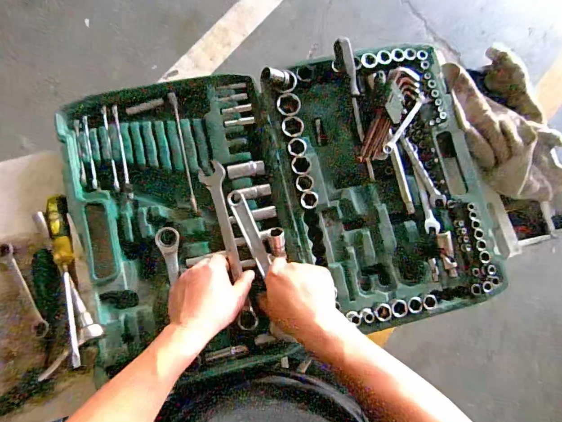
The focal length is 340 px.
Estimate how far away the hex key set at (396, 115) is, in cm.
55.3
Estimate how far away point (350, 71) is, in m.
0.547
